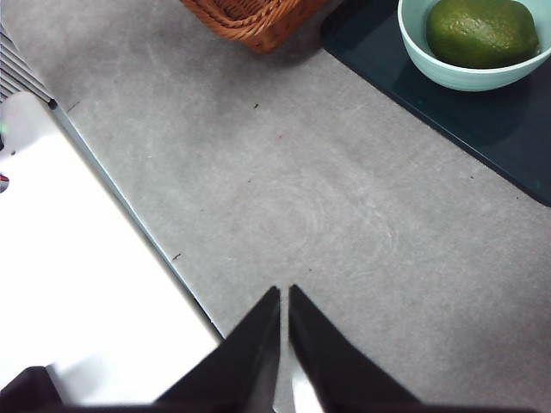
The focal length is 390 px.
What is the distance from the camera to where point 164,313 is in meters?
0.32

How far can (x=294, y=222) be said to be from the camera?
32.2 cm

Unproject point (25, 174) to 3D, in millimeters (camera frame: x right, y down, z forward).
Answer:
(-270, -33, 409)

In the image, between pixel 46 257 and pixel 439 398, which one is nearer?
pixel 439 398

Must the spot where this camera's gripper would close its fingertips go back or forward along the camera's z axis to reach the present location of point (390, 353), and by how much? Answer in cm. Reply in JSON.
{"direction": "forward", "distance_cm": 15.1}

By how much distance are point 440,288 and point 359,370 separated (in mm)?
229

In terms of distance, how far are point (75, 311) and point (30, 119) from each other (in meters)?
0.23

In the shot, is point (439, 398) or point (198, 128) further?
point (198, 128)

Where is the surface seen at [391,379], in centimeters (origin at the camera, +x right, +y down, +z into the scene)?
(2.1, 3.3, 7.4)

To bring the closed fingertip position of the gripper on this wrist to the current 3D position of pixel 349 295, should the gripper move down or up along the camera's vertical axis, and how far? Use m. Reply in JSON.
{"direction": "down", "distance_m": 0.039}

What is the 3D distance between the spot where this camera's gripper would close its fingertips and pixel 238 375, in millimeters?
50

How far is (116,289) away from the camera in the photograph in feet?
1.12

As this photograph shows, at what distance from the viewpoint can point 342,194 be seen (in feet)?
1.05

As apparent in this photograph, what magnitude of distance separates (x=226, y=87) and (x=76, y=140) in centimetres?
17.4

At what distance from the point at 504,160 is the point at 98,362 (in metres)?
0.36

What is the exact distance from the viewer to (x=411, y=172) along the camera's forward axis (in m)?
0.31

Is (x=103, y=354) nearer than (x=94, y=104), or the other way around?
(x=103, y=354)

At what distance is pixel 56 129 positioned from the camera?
0.42 metres

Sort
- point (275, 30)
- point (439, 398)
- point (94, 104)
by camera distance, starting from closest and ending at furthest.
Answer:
point (439, 398)
point (275, 30)
point (94, 104)

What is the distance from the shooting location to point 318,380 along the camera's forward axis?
0.07 metres

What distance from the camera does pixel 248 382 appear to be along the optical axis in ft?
0.24

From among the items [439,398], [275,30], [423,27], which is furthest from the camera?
[275,30]

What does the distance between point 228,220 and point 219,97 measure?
129 mm

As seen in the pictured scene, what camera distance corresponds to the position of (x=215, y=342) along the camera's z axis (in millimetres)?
307

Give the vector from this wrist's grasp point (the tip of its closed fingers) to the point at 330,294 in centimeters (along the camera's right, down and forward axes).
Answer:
(3.6, 3.9, 17.3)

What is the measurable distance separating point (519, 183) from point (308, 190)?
15.7cm

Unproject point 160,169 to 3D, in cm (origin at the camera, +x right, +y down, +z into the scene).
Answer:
(-11.6, -3.4, 37.2)
